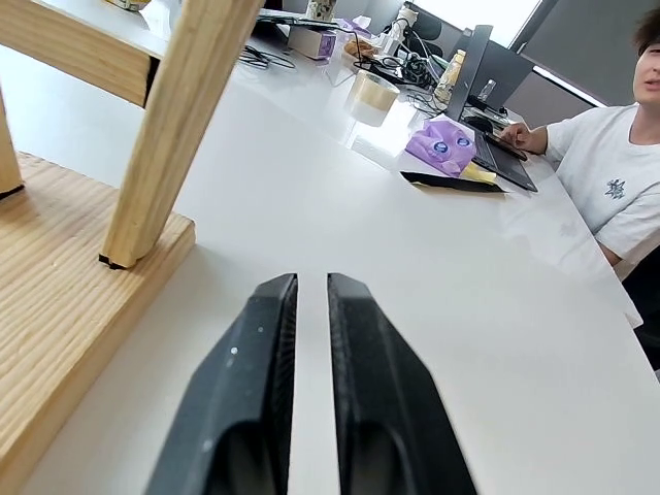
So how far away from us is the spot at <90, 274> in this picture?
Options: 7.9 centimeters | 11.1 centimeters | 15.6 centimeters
15.6 centimeters
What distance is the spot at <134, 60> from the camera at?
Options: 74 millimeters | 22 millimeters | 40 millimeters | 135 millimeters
135 millimeters
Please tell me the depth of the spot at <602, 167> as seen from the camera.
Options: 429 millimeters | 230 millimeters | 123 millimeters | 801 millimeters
801 millimeters
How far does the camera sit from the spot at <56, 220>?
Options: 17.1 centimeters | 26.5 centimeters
17.1 centimeters
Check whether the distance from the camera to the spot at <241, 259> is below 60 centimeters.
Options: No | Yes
Yes
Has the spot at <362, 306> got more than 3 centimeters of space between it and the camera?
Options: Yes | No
Yes
